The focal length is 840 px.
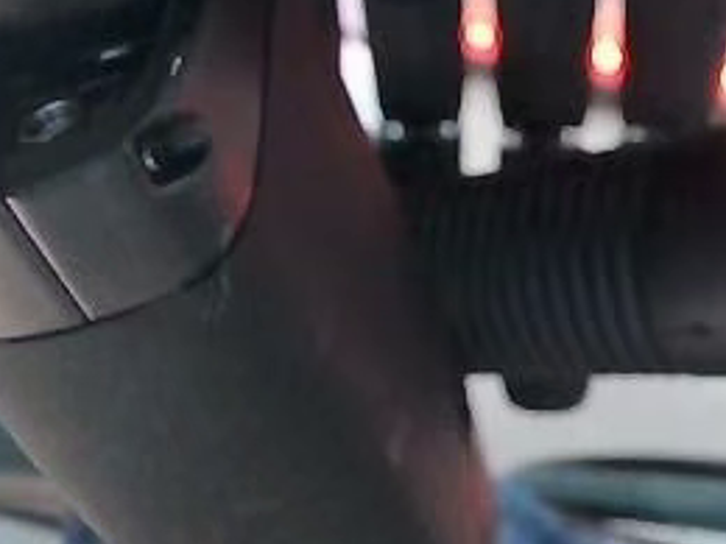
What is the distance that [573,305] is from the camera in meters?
0.09

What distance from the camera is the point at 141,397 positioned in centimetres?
6.9

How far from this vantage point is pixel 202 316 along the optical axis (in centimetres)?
6.5

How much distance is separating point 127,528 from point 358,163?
0.04 metres

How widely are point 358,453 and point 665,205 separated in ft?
0.14

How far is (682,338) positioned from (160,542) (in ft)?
0.18

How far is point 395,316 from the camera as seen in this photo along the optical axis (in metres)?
0.08

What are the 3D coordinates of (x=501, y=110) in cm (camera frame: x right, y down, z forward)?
(2.0, -2.3, 11.7)

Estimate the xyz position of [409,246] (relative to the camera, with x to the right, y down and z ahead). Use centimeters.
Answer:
(0.5, -0.3, 8.6)

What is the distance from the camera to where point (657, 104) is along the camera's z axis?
11.2cm

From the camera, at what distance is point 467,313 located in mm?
94

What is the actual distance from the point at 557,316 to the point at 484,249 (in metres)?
0.01

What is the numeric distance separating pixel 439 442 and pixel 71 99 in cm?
4.8

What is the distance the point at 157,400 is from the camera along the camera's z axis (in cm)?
6.9

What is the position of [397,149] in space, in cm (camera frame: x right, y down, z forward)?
(0.5, -1.7, 11.5)

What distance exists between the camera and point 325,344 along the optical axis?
71 mm

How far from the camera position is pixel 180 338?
6.6 cm
